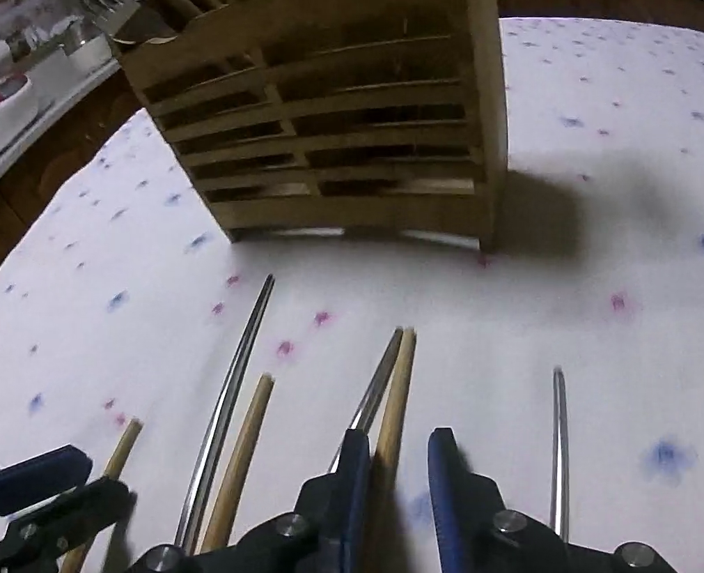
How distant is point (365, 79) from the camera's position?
13.2cm

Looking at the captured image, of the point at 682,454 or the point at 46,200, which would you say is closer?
the point at 682,454

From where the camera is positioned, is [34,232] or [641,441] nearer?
[641,441]

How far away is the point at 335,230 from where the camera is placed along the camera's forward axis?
0.673ft

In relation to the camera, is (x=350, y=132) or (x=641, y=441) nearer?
(x=641, y=441)

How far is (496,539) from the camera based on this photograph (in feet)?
0.227

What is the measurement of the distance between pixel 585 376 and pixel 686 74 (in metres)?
0.306

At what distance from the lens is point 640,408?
0.350 feet

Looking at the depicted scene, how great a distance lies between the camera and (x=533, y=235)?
0.547 ft

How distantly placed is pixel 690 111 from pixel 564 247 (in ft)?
0.579

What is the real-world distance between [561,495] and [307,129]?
152 millimetres

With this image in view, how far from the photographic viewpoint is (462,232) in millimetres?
171

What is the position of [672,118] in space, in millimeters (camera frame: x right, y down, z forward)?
(195, -113, 199)

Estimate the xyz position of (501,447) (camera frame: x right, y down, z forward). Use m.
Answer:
(0.044, 0.047, 0.115)

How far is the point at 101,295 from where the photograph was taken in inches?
9.46

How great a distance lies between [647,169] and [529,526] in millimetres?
190

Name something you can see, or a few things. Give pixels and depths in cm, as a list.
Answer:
- lone metal chopstick [558,447]: 10.9 cm

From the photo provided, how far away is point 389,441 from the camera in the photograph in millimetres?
127
